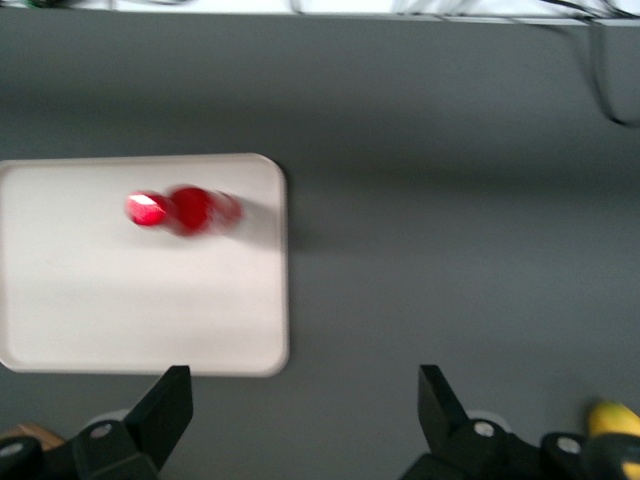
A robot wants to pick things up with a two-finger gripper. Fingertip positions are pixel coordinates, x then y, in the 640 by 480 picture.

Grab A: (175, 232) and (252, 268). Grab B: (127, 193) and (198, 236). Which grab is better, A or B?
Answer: B

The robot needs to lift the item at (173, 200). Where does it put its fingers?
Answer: [[161, 179], [181, 245]]

